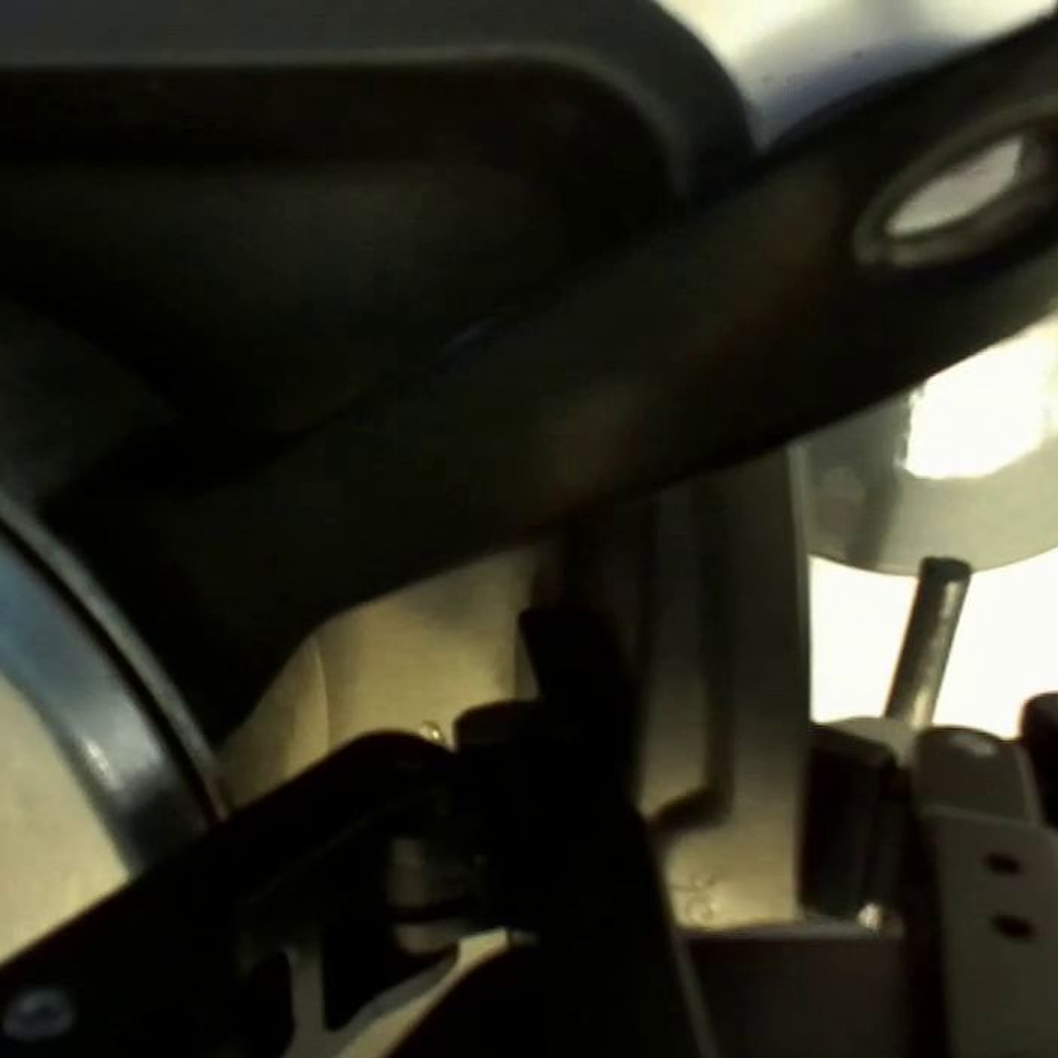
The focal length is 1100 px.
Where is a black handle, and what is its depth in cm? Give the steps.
Position in the image: (771, 313)
Edges: (677, 222), (787, 439)
Apparent size = sqrt((787 - 677)**2 + (439 - 222)**2) = 243 px
Actual size ~ 1.9 cm
Distance from the camera = focal length * actual size / apparent size = 1100 * 1.9 / 243 = 8.6 cm
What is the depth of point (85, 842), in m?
0.114
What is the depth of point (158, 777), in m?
0.114
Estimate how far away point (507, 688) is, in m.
0.179
